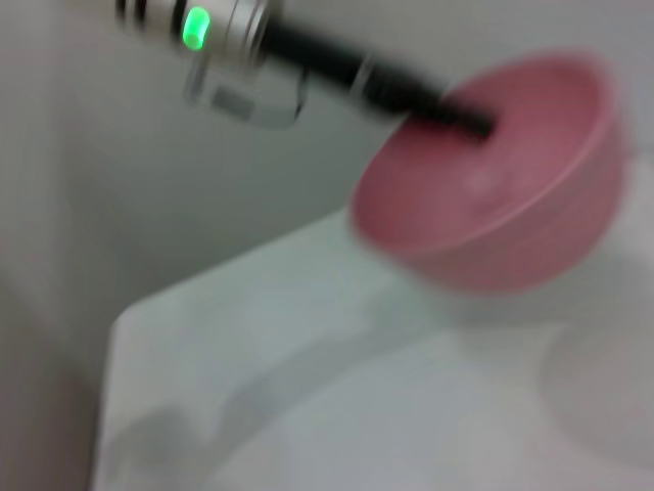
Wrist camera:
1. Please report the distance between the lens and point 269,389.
49.7 cm
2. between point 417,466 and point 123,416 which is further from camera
Point 123,416
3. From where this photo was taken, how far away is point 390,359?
47.6 cm
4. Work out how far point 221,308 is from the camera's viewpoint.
65.1 cm
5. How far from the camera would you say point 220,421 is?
48.4 cm
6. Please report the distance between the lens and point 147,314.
70.2 cm
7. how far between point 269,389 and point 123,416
14.1 cm
